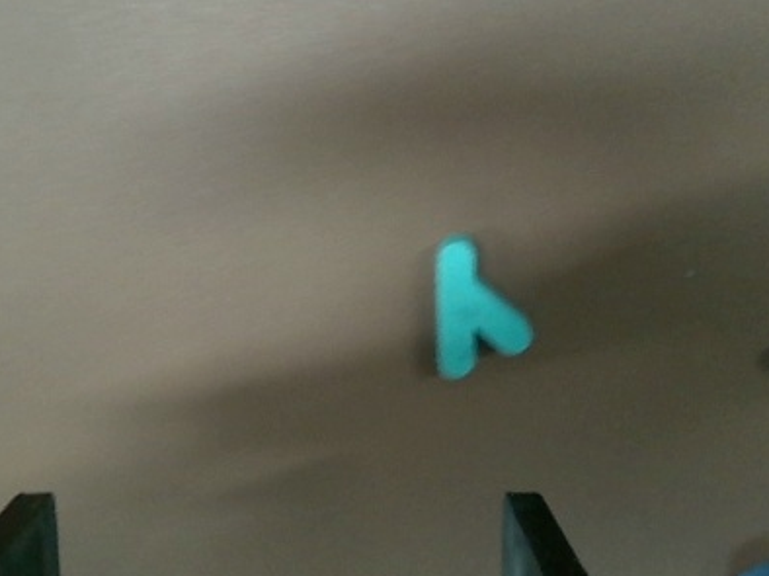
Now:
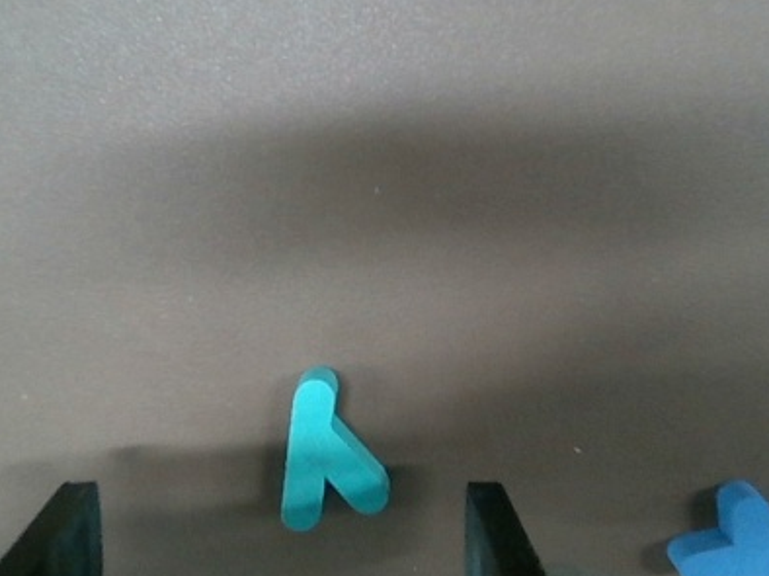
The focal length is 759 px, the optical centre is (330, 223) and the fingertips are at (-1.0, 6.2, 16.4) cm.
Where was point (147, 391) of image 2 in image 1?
[289, 289]
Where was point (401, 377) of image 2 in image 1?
[529, 231]
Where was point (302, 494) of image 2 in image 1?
[455, 345]
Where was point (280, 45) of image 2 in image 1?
out of view
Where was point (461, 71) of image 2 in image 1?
out of view
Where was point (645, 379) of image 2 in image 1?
[744, 201]
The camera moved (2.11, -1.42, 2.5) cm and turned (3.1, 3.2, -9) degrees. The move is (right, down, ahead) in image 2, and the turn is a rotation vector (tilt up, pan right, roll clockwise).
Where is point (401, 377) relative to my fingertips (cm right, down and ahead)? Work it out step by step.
Match in image 1: (529, 231)
Lens distortion: small
Corrected for the turn = (529, 231) rotated by (-3.1, -3.2, 9) degrees = (478, 299)
Disparity in y = 299 − 377 = -78 px
Pixels from centre = 299 − 223 = 76 px
Depth = (focal length × move down − pixels from centre × move ahead) ÷ disparity = (759 × (-1.42) − 76 × 2.5) ÷ (-78) = (-1077.78 − 190) ÷ (-78) = -1267.78 ÷ (-78) = 16.3 cm
Right of the camera = (x − centre x) × depth ÷ focal length = (401 − 330) × 16.3 ÷ 759 = 1.5 cm
Down from the camera = (y − centre y) × depth ÷ focal length = (377 − 223) × 16.3 ÷ 759 = 3.3 cm
From the fingertips = (right, down, depth) − fingertips = (1.5, 3.3, 16.3) − (-1.0, 6.2, 16.4) = (2.5, -2.9, -0.1) cm
Is that point where the fingertips would close? no
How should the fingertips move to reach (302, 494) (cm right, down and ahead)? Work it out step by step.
Match in image 1: (455, 345)
Lens distortion: small
Corrected for the turn = (455, 345) rotated by (-3.1, -3.2, 9) degrees = (389, 401)
Disparity in y = 401 − 494 = -93 px
Pixels from centre = 401 − 223 = 178 px
Depth = (focal length × move down − pixels from centre × move ahead) ÷ disparity = (759 × (-1.42) − 178 × 2.5) ÷ (-93) = (-1077.78 − 445) ÷ (-93) = -1522.78 ÷ (-93) = 16.4 cm
Right of the camera = (x − centre x) × depth ÷ focal length = (302 − 330) × 16.4 ÷ 759 = -0.6 cm
Down from the camera = (y − centre y) × depth ÷ focal length = (494 − 223) × 16.4 ÷ 759 = 5.9 cm
From the fingertips = (right, down, depth) − fingertips = (-0.6, 5.9, 16.4) − (-1.0, 6.2, 16.4) = (0.4, -0.3, 0.0) cm
Is that point where the fingertips would close? yes
